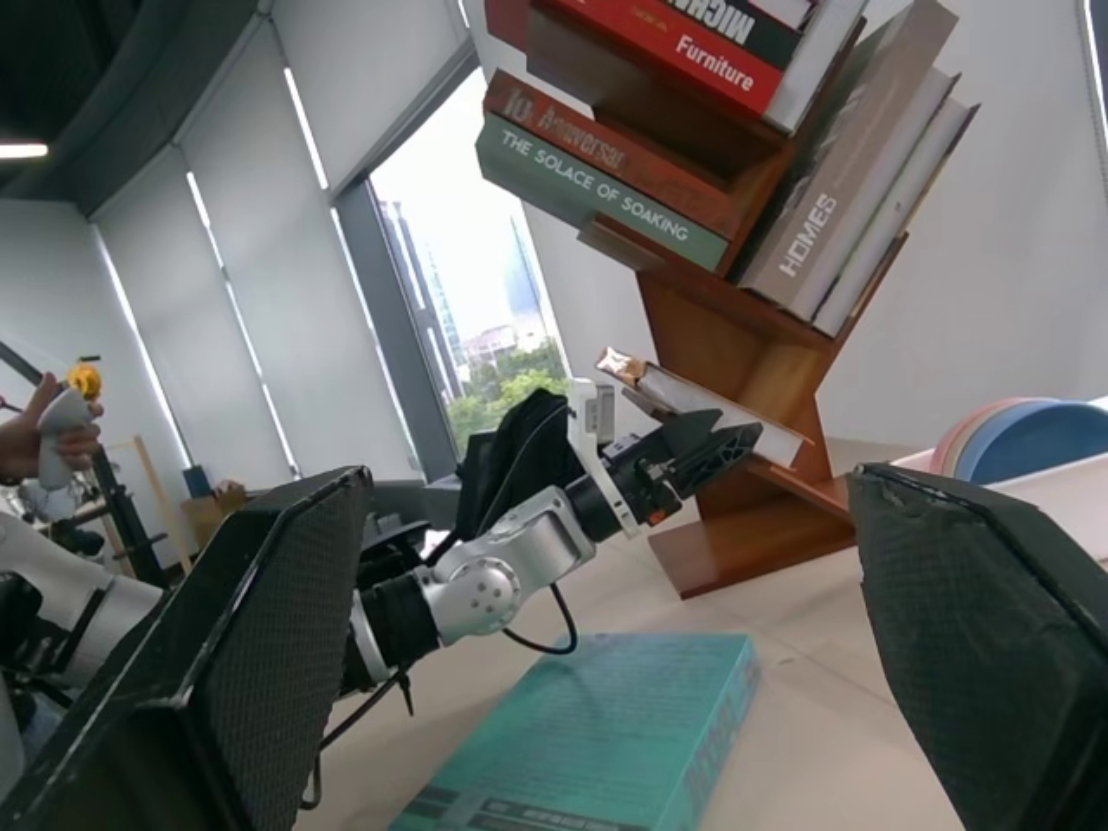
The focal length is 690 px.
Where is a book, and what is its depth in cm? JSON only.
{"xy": [521, 163], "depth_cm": 54.3}
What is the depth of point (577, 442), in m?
0.510
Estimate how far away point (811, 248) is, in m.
0.547
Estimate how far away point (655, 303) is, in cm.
76.1
